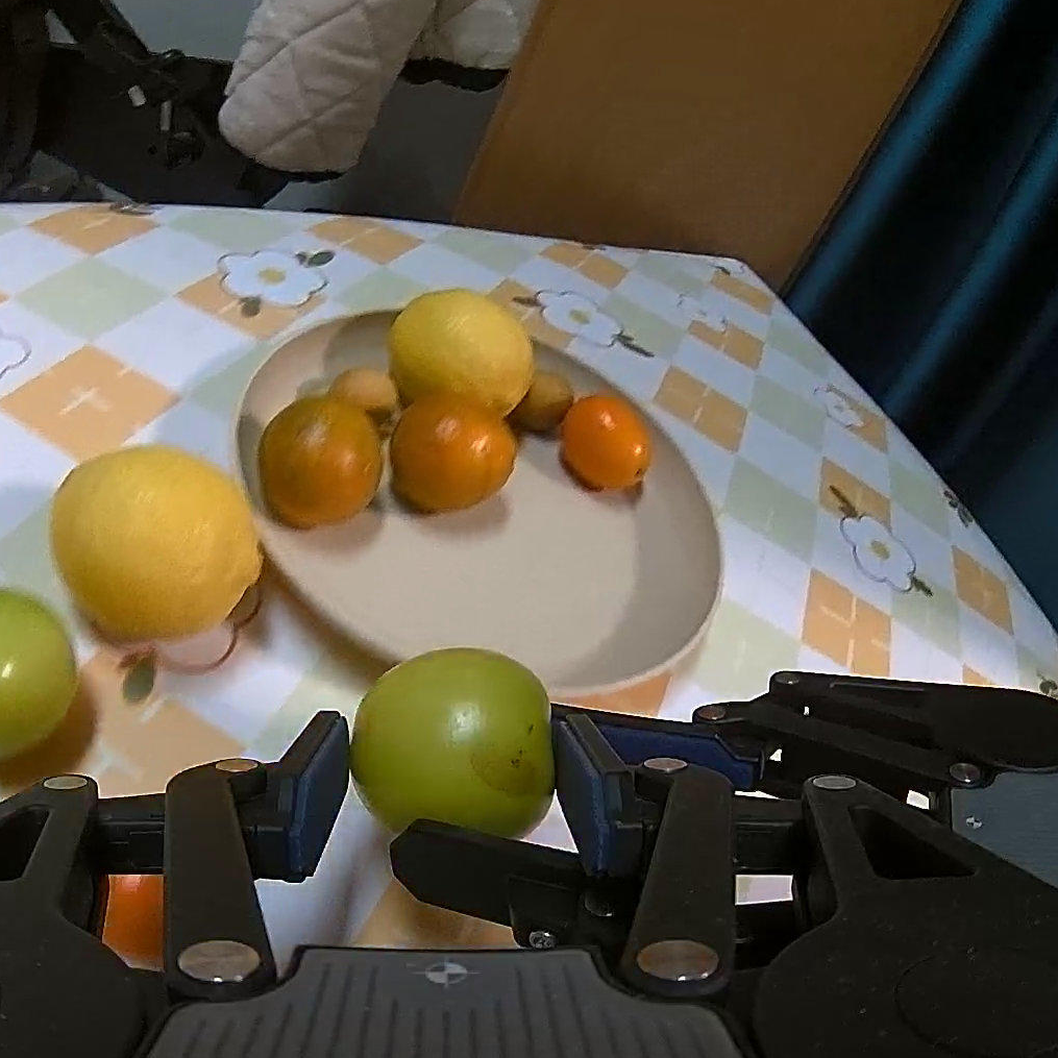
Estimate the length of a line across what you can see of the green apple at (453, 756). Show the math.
Real size ~ 3.6 cm
Opposite edges: (450, 824), (458, 647)
Apparent size = sqrt((458 - 450)**2 + (824 - 647)**2) = 177 px
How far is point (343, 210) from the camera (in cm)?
123.8
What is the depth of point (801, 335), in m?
0.555
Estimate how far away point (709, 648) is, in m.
0.301
